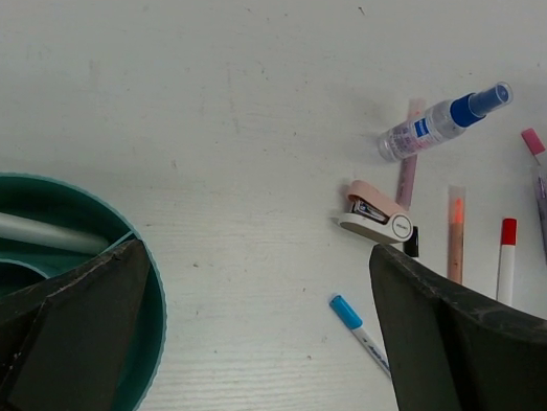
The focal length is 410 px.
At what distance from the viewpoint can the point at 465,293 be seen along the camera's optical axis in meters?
0.095

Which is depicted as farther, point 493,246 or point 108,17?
point 493,246

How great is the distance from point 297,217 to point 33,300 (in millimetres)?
277

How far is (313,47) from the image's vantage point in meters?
0.393

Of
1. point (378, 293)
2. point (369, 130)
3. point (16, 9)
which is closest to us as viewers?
point (378, 293)

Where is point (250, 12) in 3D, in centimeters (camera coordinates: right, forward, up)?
(-2.1, 37.5, 17.7)

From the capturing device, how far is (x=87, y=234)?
249mm

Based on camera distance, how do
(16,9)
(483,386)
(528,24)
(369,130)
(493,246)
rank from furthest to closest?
(528,24), (493,246), (369,130), (16,9), (483,386)

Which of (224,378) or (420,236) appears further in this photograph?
(420,236)

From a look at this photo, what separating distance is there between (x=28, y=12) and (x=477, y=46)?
461mm

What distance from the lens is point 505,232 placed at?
0.441 m

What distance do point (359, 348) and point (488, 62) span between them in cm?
36.7

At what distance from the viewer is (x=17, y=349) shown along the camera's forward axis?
3.02 inches

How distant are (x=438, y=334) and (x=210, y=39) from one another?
331 millimetres

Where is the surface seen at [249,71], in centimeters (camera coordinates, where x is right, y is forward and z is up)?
(-2.1, 36.4, 11.9)

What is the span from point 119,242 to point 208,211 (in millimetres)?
122

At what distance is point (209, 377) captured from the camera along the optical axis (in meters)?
0.308

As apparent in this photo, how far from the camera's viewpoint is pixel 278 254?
0.345m

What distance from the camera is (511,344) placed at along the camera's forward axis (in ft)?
0.203

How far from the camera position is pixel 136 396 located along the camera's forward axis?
0.213 m

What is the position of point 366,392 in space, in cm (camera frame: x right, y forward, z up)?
(8.0, 35.3, -16.2)

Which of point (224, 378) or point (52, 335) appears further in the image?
point (224, 378)

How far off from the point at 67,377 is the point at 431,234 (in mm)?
374
